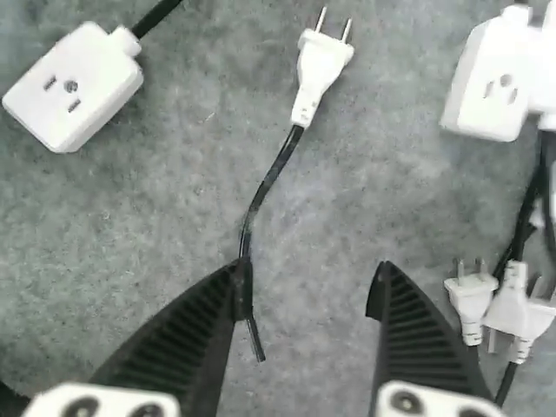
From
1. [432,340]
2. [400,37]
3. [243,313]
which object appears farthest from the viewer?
[400,37]

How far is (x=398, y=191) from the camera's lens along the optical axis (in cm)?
19.7

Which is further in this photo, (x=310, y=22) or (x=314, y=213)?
(x=314, y=213)

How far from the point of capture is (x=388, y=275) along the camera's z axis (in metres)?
0.13

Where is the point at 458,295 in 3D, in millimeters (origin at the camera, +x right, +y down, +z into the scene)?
(90, 45, 205)

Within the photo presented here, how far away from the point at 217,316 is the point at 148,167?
0.11 m

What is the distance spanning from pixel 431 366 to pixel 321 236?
116 mm

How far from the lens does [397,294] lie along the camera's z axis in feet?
0.39

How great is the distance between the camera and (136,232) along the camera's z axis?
0.630 ft

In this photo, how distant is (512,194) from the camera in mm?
203

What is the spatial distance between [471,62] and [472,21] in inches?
0.94

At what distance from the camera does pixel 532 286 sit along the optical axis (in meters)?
0.22

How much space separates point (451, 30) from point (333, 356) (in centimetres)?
17.6

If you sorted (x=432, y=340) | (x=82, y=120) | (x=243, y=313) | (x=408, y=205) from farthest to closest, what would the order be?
(x=408, y=205) > (x=82, y=120) > (x=243, y=313) > (x=432, y=340)

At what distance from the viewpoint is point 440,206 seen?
201 mm

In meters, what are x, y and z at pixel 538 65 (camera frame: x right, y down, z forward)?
(0.108, -0.062, 0.168)

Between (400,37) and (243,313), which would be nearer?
(243,313)

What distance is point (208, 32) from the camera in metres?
0.17

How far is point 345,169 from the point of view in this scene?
192 mm

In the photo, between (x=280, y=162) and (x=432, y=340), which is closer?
(x=432, y=340)

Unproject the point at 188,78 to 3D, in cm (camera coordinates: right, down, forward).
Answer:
(-4.4, -5.8, 17.5)

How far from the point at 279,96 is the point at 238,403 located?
0.555 ft
